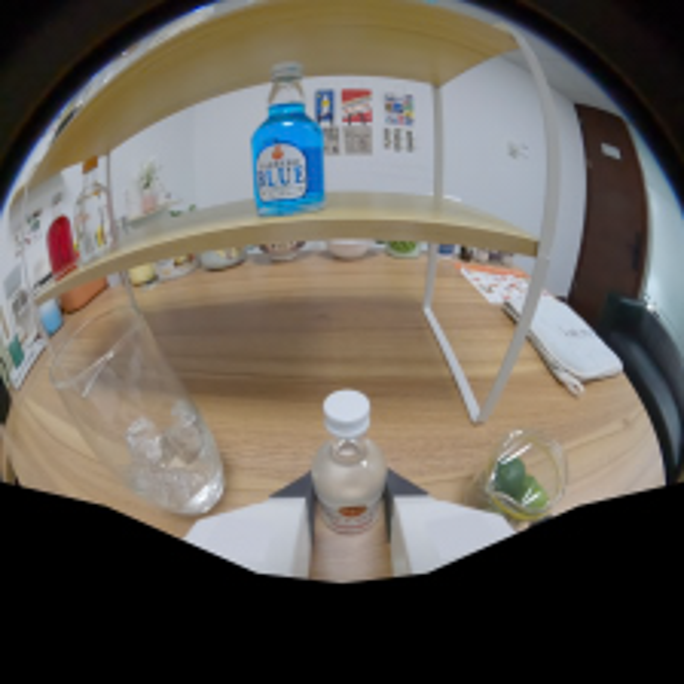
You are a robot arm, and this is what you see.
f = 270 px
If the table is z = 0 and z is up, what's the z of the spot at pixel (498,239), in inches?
Its height is 6.1 in.
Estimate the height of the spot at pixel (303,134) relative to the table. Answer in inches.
It's 8.0 in up.
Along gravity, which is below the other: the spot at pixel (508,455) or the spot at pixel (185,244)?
It's the spot at pixel (508,455).
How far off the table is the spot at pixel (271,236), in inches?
Its height is 6.0 in.
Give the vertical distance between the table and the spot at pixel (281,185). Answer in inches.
Its height is 6.9 in.
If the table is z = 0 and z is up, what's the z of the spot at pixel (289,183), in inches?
Its height is 7.0 in.
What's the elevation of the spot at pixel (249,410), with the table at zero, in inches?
Its height is 0.0 in.
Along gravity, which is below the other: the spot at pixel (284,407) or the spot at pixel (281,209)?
The spot at pixel (284,407) is lower.
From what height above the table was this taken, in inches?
The camera is at 7.1 in.
